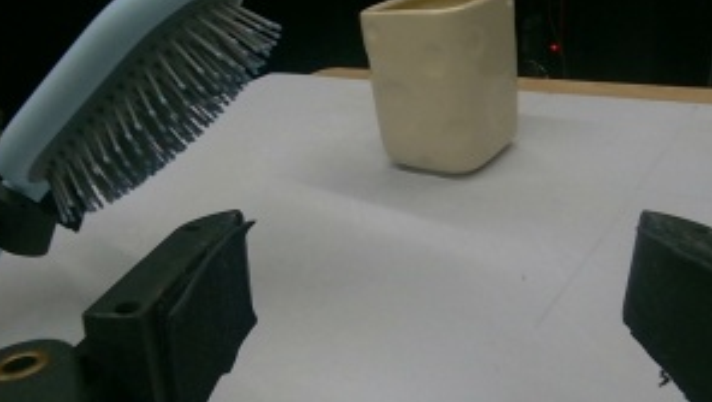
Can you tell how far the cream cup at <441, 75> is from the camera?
314 millimetres.

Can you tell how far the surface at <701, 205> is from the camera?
267 millimetres.

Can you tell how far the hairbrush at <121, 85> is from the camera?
181 millimetres.

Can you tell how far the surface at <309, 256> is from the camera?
297 millimetres.

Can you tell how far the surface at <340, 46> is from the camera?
1497 millimetres.

